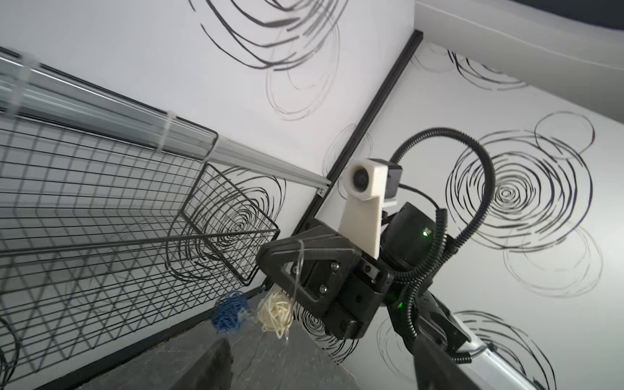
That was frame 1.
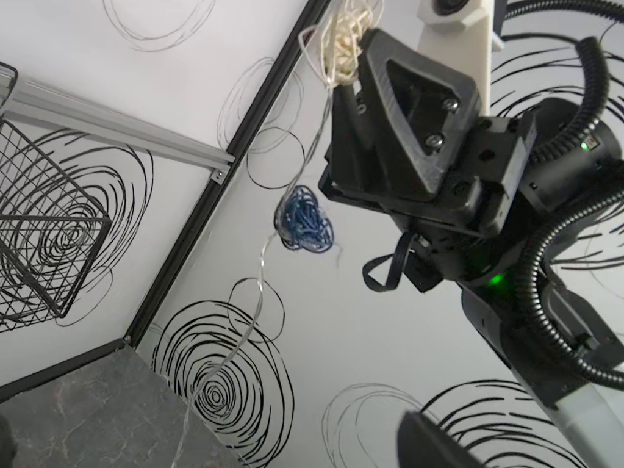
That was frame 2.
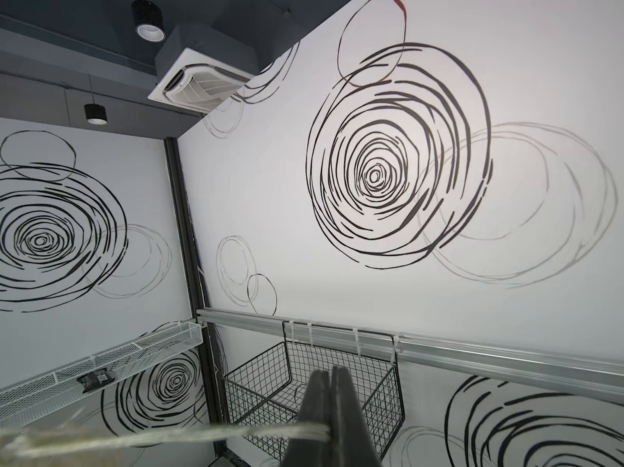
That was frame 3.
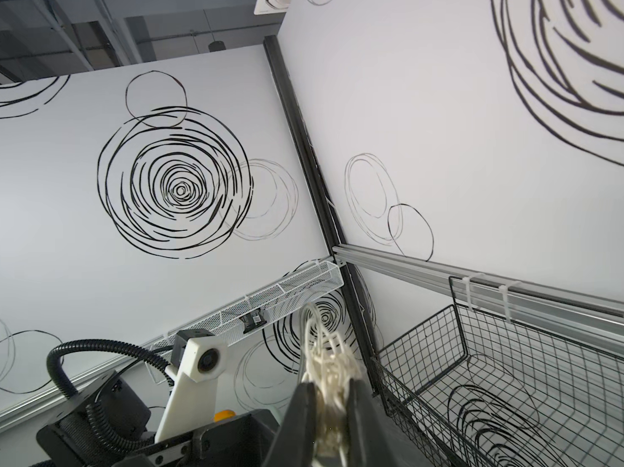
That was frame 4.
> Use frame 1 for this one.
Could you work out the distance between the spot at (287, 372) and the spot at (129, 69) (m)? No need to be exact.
I get 0.66 m.
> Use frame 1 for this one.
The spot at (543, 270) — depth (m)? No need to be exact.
It's roughly 0.60 m from the lens.
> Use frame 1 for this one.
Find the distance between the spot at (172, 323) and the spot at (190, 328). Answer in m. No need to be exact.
Straight line: 0.04 m.
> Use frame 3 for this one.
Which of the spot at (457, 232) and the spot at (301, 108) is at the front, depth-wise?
The spot at (457, 232) is closer to the camera.
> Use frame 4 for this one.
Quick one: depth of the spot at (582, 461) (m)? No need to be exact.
It's 0.35 m away.
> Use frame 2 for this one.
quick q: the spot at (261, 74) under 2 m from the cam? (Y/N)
Y
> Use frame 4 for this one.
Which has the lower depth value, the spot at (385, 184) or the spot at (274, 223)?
The spot at (385, 184) is in front.
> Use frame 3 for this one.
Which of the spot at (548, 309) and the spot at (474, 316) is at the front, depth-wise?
I'd say the spot at (548, 309).
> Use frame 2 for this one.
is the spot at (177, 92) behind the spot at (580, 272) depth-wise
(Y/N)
N
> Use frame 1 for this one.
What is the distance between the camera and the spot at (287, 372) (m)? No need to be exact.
Looks like 0.62 m.
